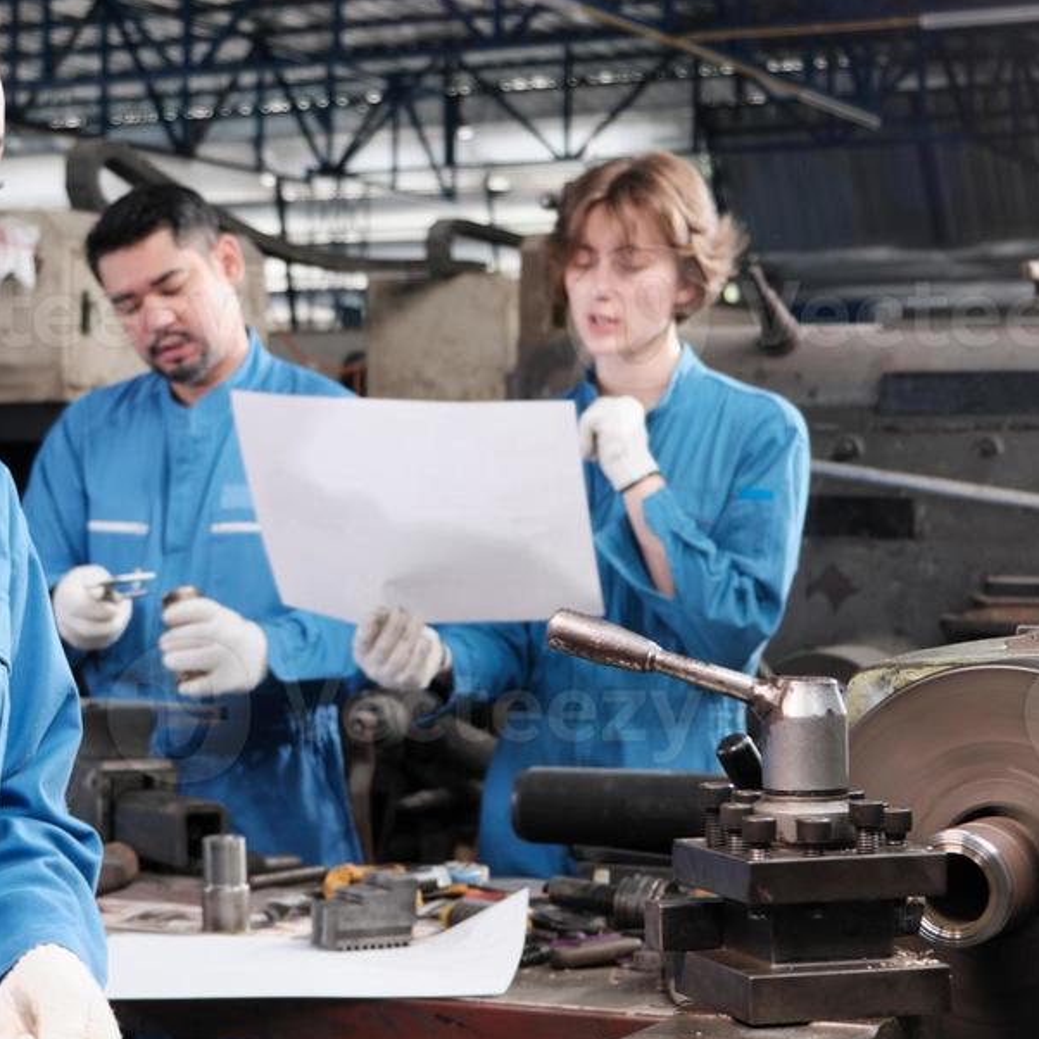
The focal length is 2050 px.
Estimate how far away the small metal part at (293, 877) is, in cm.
197.1
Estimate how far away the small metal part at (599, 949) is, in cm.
164.5
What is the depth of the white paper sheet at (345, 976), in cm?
163.2
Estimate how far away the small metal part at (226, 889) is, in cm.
179.3
